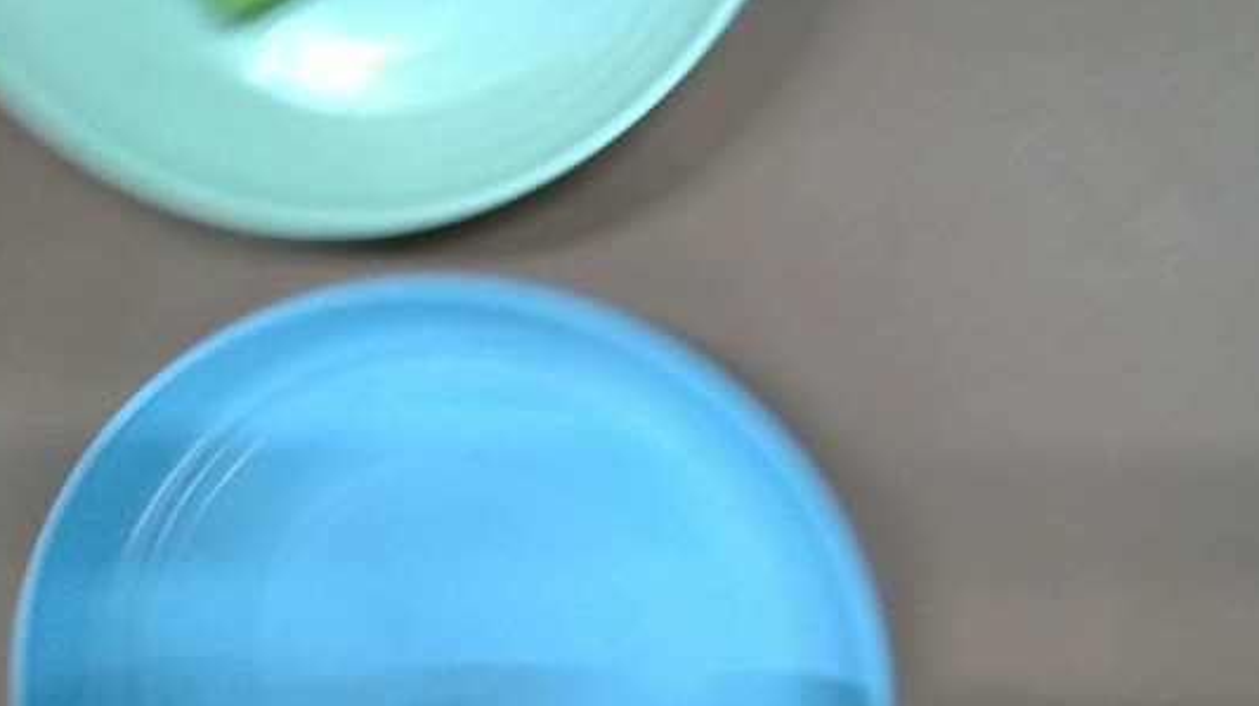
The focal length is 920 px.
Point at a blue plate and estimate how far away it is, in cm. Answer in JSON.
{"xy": [464, 518], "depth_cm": 22.3}
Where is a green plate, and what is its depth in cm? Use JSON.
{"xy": [494, 29], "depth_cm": 21.1}
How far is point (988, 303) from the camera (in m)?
0.22
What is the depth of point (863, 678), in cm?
21.6
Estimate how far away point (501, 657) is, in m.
0.23
